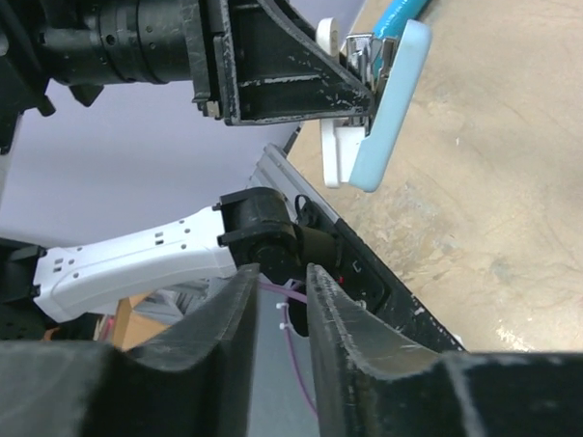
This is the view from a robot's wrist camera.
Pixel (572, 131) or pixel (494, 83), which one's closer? Pixel (572, 131).
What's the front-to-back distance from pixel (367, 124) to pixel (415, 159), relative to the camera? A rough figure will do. 19 cm.
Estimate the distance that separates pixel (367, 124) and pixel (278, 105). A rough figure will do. 5 cm.
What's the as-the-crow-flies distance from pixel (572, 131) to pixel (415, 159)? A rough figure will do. 15 cm.
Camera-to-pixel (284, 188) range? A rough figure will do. 65 cm.
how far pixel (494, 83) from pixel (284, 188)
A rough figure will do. 34 cm.
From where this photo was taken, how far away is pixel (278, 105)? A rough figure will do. 25 cm.
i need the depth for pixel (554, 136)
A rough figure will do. 33 cm.
